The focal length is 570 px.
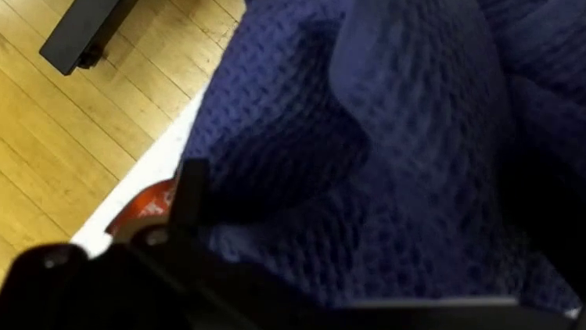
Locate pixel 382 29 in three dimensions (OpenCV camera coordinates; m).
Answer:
(0.020, -0.031, 0.130)

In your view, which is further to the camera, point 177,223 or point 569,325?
point 177,223

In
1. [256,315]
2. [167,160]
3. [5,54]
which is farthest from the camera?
[5,54]

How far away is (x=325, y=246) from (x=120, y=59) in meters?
1.034

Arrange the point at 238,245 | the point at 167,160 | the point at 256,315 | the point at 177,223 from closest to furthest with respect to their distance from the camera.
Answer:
the point at 256,315, the point at 177,223, the point at 238,245, the point at 167,160

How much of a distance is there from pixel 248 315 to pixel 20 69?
1.215 m

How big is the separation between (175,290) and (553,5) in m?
0.134

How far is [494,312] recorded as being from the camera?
0.099 meters

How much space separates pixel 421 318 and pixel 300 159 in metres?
0.065

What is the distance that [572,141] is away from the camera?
0.529 ft

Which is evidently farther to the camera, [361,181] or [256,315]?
[361,181]

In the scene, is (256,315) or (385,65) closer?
(256,315)

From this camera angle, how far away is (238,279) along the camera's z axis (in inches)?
3.77

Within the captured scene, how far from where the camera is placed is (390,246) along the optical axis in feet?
0.484

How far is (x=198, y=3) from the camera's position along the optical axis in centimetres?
104.0

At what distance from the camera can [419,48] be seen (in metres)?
0.132

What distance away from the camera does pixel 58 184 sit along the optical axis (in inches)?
46.73

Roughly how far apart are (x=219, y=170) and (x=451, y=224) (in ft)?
0.195

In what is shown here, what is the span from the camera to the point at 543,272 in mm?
164

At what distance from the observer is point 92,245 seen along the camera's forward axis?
0.209 metres

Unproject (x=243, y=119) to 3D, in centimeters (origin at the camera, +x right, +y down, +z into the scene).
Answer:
(-1.3, -1.2, 15.0)

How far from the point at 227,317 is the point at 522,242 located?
0.321ft

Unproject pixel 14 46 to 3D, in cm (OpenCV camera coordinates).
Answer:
(-57.6, -24.4, 113.6)
